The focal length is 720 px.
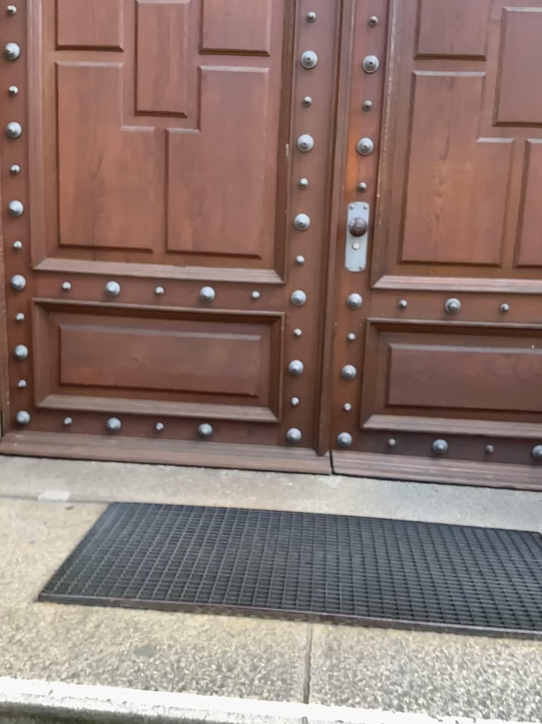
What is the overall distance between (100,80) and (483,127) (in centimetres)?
154

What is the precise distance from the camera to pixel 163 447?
123 inches

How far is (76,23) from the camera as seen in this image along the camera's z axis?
2.88 meters

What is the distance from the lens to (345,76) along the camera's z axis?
112 inches

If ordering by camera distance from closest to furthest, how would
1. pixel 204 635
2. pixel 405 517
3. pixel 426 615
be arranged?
pixel 204 635
pixel 426 615
pixel 405 517

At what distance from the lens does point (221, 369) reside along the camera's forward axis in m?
3.10

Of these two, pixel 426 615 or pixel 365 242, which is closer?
pixel 426 615

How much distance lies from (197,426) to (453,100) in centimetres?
171

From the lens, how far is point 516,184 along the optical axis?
9.43 ft

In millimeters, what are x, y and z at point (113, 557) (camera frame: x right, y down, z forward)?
(-481, 598, 2211)

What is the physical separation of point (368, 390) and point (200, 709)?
1.70m

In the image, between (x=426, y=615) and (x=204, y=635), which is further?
(x=426, y=615)

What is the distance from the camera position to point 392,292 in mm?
2983

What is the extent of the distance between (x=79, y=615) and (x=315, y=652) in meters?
0.63

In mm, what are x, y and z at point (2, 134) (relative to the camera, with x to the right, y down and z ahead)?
(-1095, -929, 2959)

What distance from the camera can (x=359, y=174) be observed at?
291 cm

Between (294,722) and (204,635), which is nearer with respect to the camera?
(294,722)

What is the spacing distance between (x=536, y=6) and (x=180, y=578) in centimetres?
243

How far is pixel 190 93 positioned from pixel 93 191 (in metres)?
0.56

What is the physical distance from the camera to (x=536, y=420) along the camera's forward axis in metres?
3.01

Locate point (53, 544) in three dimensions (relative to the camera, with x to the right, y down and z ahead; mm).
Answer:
(-696, 582, 2312)

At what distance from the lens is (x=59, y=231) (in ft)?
9.96

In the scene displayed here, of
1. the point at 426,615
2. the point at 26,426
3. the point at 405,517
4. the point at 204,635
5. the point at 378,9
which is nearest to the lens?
the point at 204,635
